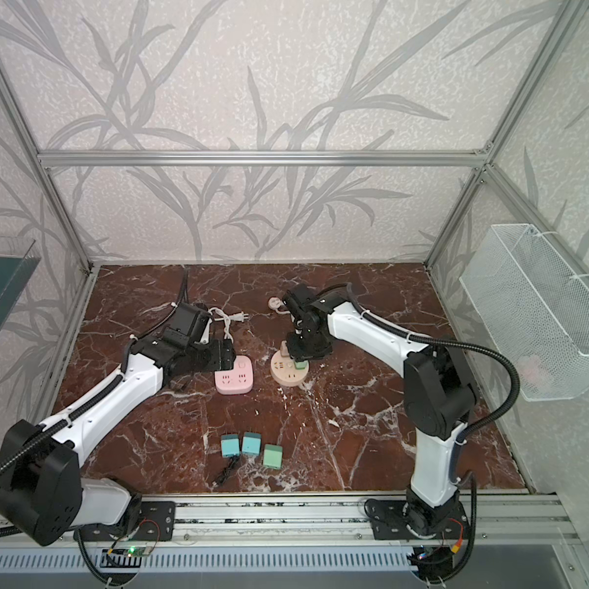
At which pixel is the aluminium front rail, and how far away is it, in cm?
(503, 520), 76.9 cm
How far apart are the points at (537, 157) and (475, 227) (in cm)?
25.8
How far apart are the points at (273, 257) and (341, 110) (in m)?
0.51
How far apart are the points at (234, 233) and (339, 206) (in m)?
0.34
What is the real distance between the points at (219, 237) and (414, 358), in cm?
82.1
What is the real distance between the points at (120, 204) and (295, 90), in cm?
59.2
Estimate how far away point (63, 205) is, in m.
1.07
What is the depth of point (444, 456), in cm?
57.3
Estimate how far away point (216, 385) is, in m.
0.93
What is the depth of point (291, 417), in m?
0.90
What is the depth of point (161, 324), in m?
0.66
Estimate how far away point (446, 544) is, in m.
0.73
